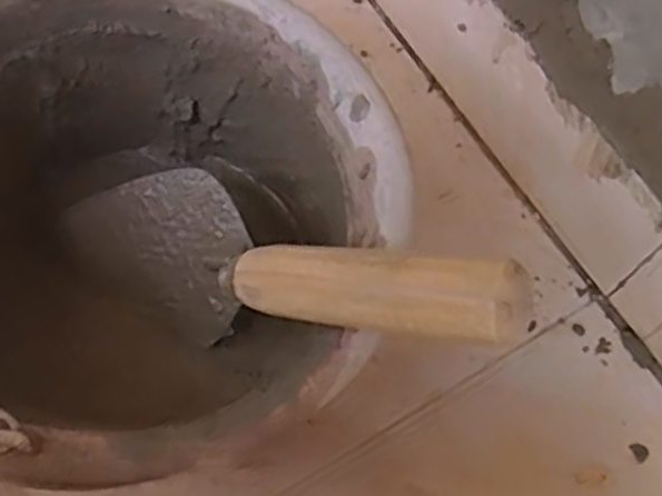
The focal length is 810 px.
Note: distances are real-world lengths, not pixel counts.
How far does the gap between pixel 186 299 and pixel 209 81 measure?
0.121 metres

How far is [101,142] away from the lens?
47.2cm

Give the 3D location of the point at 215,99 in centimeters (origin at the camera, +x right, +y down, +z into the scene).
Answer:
(-6.5, -8.3, 45.4)

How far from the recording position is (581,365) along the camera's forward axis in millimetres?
493

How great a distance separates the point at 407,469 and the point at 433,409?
38 millimetres

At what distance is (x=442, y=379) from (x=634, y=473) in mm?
122

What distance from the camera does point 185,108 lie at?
0.460 metres

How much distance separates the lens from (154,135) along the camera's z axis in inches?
18.94

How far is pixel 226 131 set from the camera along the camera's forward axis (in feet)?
1.552

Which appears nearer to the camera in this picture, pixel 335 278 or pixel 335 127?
pixel 335 278

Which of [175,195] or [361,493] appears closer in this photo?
[175,195]

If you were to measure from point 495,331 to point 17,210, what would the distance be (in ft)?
0.873

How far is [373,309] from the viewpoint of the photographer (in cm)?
30.9

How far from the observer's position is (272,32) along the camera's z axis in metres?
0.402

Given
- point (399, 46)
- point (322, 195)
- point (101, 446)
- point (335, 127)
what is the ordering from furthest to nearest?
point (399, 46) → point (322, 195) → point (335, 127) → point (101, 446)

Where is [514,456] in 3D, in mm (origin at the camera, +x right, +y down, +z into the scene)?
(107, 121, 469)

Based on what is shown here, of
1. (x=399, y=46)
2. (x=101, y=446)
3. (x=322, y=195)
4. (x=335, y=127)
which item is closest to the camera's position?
(x=101, y=446)

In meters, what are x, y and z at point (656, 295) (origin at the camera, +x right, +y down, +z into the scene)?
(0.193, 0.028, 0.477)

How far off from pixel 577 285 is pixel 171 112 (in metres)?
0.273

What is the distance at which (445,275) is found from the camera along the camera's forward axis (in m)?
0.294

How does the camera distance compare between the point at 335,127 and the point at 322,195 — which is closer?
the point at 335,127

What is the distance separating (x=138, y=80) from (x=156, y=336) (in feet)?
0.466

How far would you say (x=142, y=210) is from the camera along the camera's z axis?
1.392 ft
